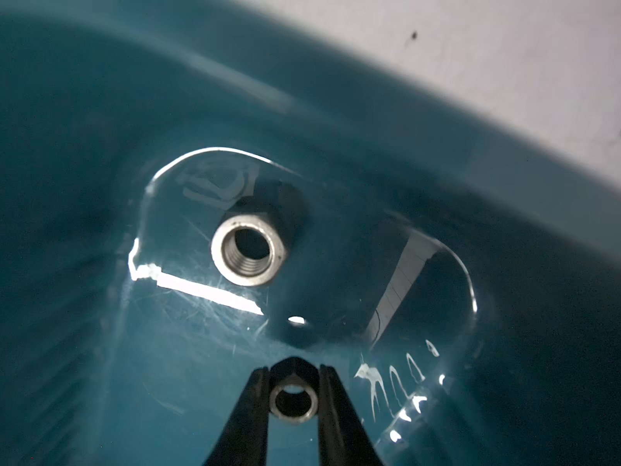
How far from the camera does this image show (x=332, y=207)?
0.091m

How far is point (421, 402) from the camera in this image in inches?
4.60

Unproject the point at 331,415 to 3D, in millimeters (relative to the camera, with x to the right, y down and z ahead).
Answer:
(6, 48, 73)

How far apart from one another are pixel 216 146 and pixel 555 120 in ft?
0.350

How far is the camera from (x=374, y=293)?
0.104 meters

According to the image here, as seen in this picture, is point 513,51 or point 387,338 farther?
point 387,338

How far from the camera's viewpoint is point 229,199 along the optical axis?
0.288 ft

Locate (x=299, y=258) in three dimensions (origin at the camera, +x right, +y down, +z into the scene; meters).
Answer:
(-0.005, 0.009, 0.098)

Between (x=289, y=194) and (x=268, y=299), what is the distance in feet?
0.136

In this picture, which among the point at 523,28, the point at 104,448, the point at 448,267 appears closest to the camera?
the point at 523,28

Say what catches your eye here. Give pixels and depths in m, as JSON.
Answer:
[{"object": "small silver nut", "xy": [294, 404], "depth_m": 0.088}]

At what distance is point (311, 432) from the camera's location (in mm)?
129

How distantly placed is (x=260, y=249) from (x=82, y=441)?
149 mm

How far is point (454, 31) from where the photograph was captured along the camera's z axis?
78 millimetres

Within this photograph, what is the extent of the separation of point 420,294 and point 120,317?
0.412ft

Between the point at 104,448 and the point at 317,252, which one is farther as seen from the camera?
the point at 104,448

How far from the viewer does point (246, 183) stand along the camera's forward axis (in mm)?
86

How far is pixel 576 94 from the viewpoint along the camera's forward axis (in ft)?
0.269
